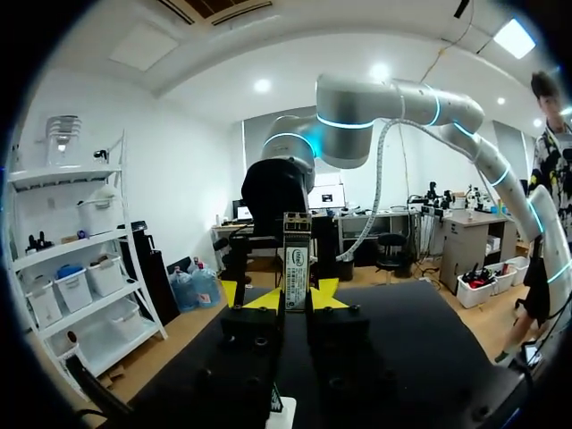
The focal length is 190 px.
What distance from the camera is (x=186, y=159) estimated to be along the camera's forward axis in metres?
2.191

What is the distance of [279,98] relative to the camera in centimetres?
240.0

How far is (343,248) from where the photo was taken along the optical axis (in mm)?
2546

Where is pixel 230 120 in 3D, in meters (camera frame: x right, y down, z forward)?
(-1.165, -1.774, 2.922)

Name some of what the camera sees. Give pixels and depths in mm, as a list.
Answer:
- module (297, 255): 98 mm

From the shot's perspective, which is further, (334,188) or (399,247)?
(334,188)

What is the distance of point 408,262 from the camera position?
1.768 metres

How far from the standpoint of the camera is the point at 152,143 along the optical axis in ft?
5.234

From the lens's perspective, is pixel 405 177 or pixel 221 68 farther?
pixel 405 177

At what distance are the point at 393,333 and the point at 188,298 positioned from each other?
6.414ft

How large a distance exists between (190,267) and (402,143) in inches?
135.28

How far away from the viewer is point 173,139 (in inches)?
75.79

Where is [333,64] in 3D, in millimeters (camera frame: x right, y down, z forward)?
(446, -1754, 1580)

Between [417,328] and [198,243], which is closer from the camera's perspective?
[417,328]

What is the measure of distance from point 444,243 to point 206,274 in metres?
2.558

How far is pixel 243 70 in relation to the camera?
153.6 centimetres

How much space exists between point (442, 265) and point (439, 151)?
1876mm

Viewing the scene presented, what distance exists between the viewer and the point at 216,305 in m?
1.764
